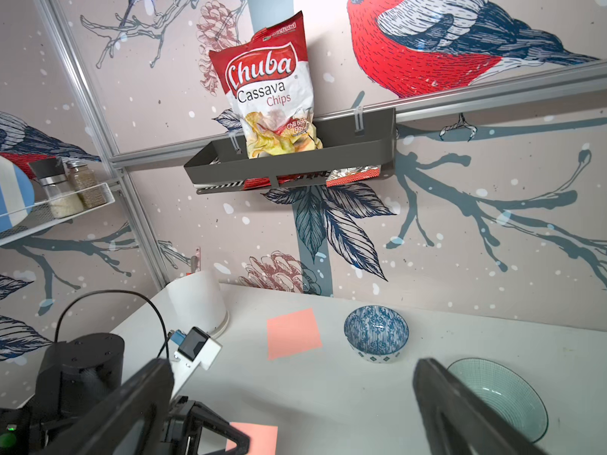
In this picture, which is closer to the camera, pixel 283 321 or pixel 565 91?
pixel 565 91

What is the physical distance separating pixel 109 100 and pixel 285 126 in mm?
594

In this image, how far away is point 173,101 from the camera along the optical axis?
0.642 meters

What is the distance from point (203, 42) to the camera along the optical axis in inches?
22.34

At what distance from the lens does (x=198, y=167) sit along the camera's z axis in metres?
0.484

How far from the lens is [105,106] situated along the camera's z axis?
0.705 meters

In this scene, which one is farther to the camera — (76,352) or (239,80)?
(239,80)

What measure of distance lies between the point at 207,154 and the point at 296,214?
25.4cm

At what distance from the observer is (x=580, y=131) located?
0.439 meters

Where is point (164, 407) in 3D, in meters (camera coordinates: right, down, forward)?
(-0.053, 0.064, 0.096)

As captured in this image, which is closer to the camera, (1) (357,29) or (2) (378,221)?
(1) (357,29)

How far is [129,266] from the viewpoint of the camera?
0.823 meters

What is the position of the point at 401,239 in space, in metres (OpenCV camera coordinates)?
(0.226, 0.027, 0.609)

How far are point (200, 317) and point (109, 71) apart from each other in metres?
0.657

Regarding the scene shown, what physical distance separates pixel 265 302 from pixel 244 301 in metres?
0.068

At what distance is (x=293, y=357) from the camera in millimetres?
540

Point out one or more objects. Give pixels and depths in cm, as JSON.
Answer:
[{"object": "pale green bowl", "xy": [501, 397], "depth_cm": 39.2}]

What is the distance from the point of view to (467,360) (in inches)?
16.49
